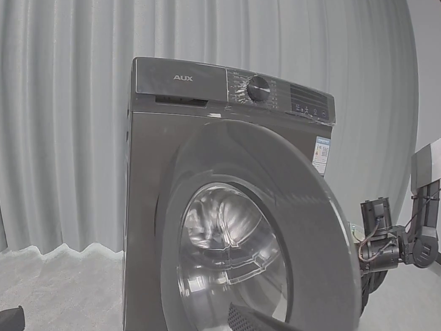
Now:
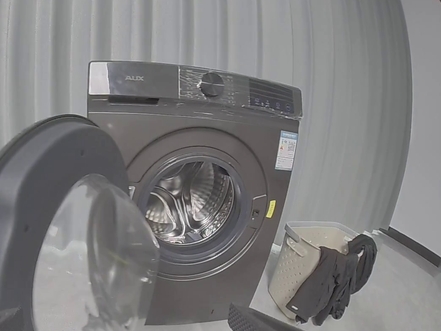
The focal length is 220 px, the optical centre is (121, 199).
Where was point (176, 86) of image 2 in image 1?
[225, 89]
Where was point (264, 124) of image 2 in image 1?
[303, 130]
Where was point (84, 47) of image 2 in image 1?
[106, 45]
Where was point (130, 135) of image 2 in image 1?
[177, 137]
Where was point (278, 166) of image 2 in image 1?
[313, 171]
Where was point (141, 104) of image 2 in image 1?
[190, 106]
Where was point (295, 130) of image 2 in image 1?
[329, 135]
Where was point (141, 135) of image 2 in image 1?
[188, 138]
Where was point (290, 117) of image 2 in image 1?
[325, 123]
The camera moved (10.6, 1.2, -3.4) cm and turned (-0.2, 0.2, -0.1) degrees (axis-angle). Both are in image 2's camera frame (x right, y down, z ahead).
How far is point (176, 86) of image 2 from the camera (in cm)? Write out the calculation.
In image 1: (225, 89)
Lens distortion: too large to triangulate
Depth by eye ≈ 47.5 cm
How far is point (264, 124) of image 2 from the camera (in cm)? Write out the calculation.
In image 1: (303, 130)
Lens distortion: too large to triangulate
Depth by eye ≈ 50.1 cm
